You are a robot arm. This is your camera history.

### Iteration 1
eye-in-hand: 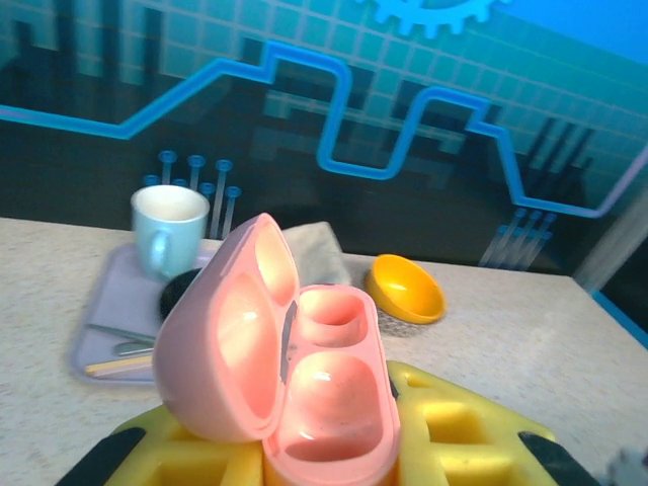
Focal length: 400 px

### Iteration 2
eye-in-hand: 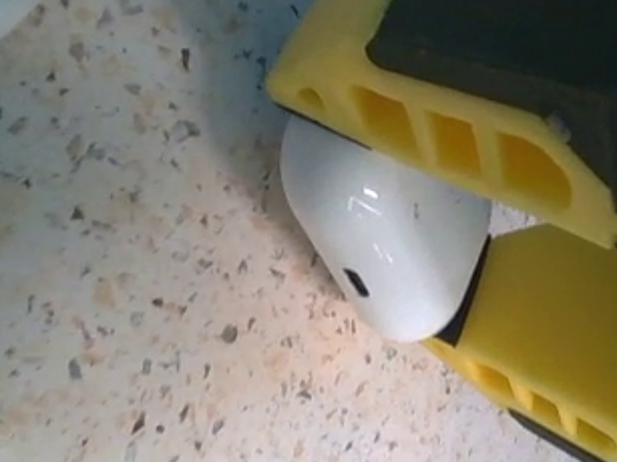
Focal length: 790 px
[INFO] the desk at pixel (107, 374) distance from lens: 4.8 in

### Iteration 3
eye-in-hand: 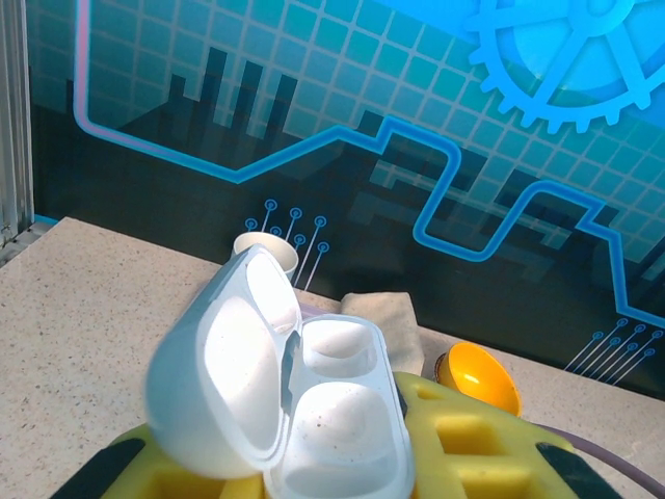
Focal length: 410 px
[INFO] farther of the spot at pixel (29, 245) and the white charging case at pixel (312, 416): the spot at pixel (29, 245)
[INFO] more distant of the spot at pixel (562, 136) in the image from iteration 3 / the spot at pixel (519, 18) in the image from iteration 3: the spot at pixel (562, 136) in the image from iteration 3

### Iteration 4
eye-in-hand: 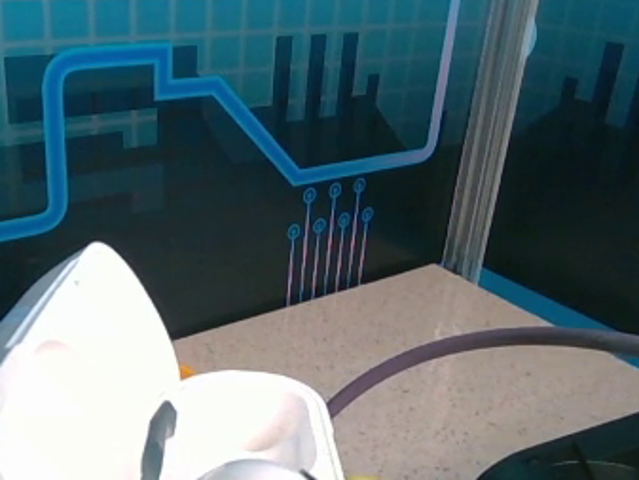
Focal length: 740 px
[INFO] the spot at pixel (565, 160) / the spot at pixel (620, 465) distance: 29.3 in
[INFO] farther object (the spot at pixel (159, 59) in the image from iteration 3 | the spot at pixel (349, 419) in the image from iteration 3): the spot at pixel (159, 59) in the image from iteration 3
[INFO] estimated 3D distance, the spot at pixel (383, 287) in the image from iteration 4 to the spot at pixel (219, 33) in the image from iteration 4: 15.0 in
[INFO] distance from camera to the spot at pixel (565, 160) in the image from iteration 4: 34.9 in
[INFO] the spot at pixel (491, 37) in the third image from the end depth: 3.5 in
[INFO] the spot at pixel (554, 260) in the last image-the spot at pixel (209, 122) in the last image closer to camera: the spot at pixel (209, 122) in the last image
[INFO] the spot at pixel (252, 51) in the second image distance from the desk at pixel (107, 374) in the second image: 2.4 in
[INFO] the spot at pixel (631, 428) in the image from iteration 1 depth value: 20.6 in
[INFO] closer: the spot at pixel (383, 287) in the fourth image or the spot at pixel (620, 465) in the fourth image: the spot at pixel (620, 465) in the fourth image
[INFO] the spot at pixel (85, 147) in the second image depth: 4.6 in
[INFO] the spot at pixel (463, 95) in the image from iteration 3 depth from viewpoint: 19.3 in
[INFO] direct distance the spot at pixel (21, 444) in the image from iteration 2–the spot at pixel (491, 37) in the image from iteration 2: 3.3 in
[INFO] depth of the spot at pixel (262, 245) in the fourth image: 31.0 in
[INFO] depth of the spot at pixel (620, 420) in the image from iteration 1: 20.8 in
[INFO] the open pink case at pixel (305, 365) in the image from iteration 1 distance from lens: 2.9 in
